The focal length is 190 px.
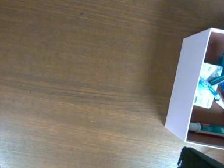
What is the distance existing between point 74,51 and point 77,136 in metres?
0.182

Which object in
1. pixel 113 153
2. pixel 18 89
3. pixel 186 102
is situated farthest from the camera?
pixel 113 153

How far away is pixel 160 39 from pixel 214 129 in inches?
8.57

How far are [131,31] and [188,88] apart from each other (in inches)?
6.33

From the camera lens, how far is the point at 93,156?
1.335 ft

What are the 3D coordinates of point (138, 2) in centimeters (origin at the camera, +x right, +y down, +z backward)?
(5.3, -16.6, -40.0)

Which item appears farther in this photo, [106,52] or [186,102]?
[106,52]

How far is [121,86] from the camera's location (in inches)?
15.95

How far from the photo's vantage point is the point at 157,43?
40.8 cm

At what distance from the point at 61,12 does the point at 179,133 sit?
32.8 centimetres

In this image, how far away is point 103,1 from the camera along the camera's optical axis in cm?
39.4

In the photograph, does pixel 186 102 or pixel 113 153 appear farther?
pixel 113 153

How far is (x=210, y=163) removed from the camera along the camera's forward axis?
0.252 feet

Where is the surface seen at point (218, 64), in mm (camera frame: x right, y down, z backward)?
(219, -39, -416)

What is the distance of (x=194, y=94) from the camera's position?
323 millimetres

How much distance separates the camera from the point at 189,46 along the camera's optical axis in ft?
1.234

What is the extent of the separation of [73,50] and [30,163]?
0.873ft

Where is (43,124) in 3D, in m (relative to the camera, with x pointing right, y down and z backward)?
(-0.148, 0.088, -0.394)

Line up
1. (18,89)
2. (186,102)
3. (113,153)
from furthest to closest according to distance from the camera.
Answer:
(113,153), (18,89), (186,102)

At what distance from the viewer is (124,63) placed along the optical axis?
0.404 meters

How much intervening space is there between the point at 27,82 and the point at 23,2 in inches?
6.55

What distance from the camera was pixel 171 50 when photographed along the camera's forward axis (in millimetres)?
411
